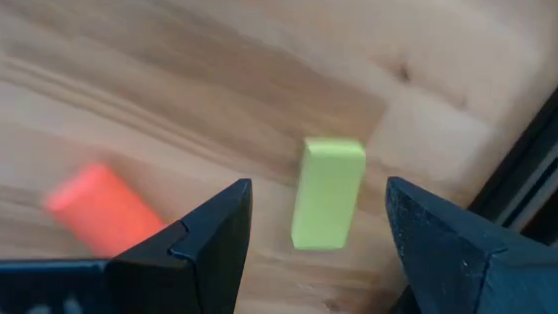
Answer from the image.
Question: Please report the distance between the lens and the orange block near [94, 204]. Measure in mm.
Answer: 152 millimetres.

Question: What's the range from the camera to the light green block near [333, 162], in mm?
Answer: 160 millimetres.

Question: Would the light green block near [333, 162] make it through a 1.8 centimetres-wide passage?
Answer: No.

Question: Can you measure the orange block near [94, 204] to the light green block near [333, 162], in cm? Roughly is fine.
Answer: 12 centimetres.

